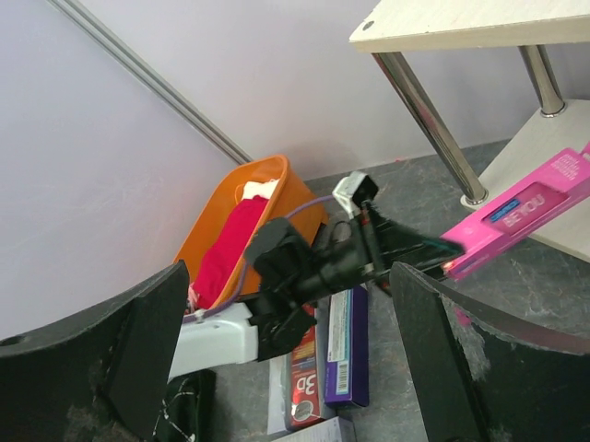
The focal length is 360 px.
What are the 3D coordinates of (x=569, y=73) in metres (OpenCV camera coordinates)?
(0.367, -0.198, 0.474)

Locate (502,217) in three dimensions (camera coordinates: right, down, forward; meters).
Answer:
(0.208, -0.004, 0.355)

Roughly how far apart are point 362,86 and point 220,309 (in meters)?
0.45

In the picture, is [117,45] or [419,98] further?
[117,45]

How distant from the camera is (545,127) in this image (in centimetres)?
48.2

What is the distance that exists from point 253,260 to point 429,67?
0.41 metres

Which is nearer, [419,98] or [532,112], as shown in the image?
[419,98]

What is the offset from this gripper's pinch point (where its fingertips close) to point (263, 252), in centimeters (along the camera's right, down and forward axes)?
(-3.2, 1.4, 25.3)

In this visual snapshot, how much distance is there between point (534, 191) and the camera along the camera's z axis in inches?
13.57

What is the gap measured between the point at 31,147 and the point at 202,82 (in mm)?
360

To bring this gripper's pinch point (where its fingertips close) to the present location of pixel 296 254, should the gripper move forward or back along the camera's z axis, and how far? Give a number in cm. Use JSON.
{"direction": "forward", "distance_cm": 26.3}

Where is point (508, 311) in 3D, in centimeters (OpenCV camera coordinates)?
(27.0, 11.3, 44.9)

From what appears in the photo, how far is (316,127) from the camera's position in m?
0.78

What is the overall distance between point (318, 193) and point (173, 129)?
38.6 cm

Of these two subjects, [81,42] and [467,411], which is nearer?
[467,411]

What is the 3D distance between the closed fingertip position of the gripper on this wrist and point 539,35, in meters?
0.20

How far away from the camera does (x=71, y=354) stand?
0.233 feet

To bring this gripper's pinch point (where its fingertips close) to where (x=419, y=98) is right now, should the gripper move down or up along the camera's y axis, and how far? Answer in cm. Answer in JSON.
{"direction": "up", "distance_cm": 15.4}

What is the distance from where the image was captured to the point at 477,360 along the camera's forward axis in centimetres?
8.1

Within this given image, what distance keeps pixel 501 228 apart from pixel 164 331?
343 mm

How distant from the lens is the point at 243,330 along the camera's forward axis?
0.41 metres

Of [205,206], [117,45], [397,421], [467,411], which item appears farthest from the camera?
[205,206]

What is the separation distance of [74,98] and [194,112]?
0.839ft

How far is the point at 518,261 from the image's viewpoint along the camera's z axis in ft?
1.56

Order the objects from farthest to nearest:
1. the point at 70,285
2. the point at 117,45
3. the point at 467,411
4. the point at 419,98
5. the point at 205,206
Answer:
the point at 205,206 → the point at 117,45 → the point at 70,285 → the point at 419,98 → the point at 467,411

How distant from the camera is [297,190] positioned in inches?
28.39

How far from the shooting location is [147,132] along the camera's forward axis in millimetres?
830
